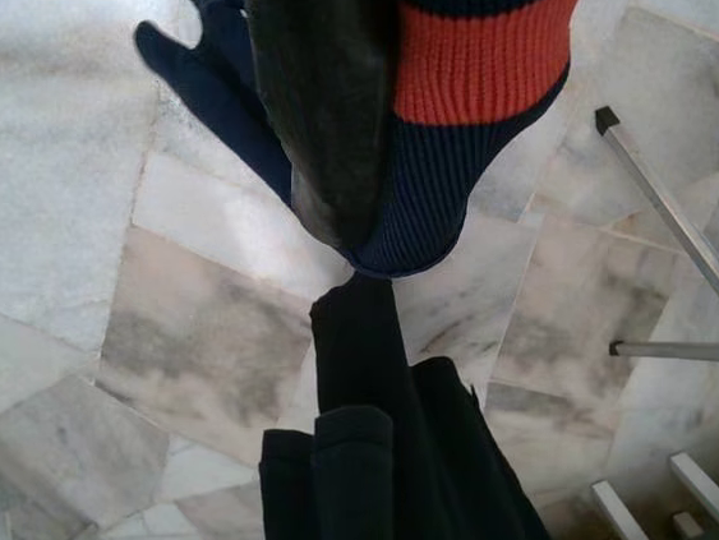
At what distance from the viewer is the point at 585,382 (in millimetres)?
940

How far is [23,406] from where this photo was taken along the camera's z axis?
79.5 cm

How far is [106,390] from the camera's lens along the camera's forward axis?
802mm

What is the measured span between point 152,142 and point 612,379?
0.880 metres

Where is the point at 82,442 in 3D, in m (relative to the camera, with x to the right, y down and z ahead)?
(-0.461, 0.287, 0.843)

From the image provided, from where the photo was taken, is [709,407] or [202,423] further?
[709,407]

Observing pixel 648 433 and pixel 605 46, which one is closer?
pixel 605 46

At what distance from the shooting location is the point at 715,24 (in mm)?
685

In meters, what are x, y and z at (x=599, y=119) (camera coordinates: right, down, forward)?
(0.338, -0.213, 0.709)

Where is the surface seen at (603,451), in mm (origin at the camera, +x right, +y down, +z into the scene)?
(500, 371, 1030)

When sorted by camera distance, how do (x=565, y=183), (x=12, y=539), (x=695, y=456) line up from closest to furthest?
(x=565, y=183)
(x=12, y=539)
(x=695, y=456)

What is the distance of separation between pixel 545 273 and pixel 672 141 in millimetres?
268

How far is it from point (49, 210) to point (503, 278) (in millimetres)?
663

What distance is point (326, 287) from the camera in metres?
0.775

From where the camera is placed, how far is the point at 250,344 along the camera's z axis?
31.52 inches

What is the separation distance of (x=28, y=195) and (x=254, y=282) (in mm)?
311

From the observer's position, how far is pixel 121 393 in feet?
2.651

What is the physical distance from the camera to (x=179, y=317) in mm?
762

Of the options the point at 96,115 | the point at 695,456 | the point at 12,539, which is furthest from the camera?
the point at 695,456

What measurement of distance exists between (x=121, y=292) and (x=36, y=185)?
17.8cm

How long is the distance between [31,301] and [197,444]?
356mm

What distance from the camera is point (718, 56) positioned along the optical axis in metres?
0.704

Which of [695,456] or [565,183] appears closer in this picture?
[565,183]
